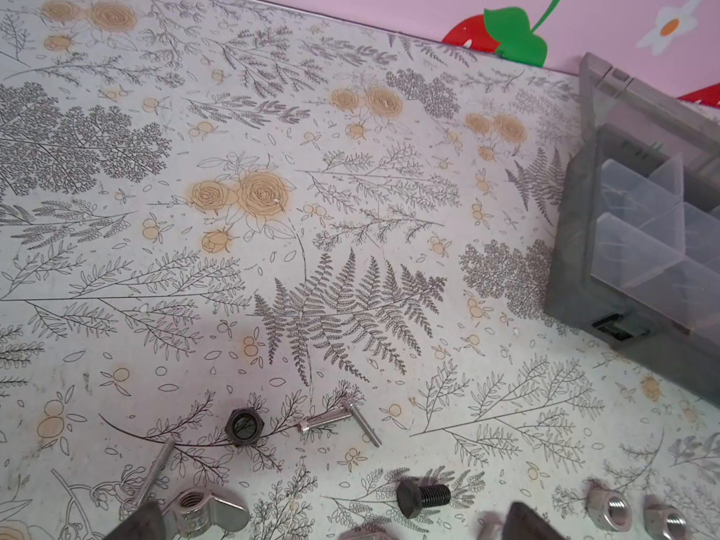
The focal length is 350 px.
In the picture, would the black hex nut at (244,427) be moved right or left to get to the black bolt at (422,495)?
Right
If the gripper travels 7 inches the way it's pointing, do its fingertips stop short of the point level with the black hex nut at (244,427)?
No
